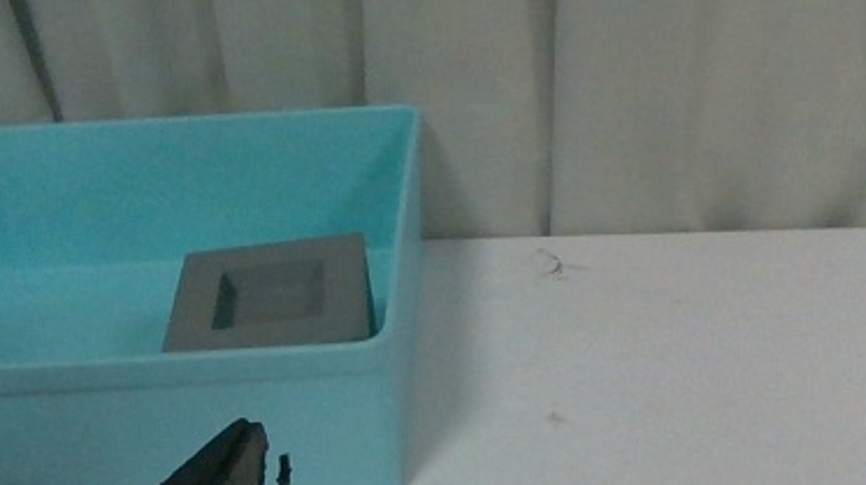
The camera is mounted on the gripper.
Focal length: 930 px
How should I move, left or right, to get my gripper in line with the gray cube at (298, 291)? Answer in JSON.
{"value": "left"}
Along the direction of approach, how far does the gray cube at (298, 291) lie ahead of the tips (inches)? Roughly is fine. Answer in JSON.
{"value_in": 12}
